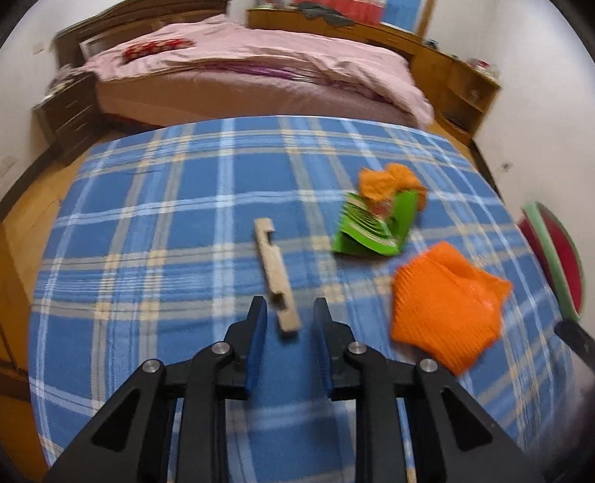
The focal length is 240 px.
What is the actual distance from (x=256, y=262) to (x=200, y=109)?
0.96 m

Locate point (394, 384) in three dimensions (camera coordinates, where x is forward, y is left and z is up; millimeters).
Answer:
(62, -32, -47)

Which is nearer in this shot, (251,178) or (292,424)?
(292,424)

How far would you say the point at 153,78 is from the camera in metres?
0.73

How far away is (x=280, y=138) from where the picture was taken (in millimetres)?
232

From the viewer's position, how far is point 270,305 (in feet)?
0.43

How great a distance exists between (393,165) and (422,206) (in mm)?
47

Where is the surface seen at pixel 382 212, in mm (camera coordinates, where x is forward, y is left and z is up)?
(177, -67, 23)

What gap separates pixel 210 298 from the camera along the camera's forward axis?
0.418ft

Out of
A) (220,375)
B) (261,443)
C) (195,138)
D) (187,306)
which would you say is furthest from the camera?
(195,138)

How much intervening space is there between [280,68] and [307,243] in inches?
31.65

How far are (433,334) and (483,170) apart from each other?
6.820 ft

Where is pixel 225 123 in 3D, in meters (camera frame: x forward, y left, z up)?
(0.242, 0.084, 0.139)

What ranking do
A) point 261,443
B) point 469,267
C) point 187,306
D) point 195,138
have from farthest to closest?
1. point 195,138
2. point 469,267
3. point 187,306
4. point 261,443

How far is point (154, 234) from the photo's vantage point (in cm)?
14.6

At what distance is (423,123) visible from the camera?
1.990 ft

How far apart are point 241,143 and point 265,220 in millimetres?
111

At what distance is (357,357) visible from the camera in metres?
0.07

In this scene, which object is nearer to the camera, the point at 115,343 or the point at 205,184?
the point at 115,343

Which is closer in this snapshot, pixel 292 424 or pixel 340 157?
pixel 292 424

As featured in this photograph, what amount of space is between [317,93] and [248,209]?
67.8 cm

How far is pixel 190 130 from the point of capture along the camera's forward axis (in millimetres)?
228

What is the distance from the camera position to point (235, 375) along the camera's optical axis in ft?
0.20
